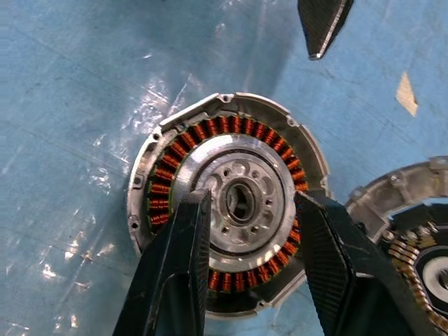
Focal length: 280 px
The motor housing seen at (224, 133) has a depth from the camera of 12 centimeters.
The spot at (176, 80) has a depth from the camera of 15 centimeters.
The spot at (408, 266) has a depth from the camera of 10 centimeters.
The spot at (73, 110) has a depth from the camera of 13 centimeters.
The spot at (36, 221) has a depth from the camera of 12 centimeters.
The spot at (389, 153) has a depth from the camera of 21 centimeters.
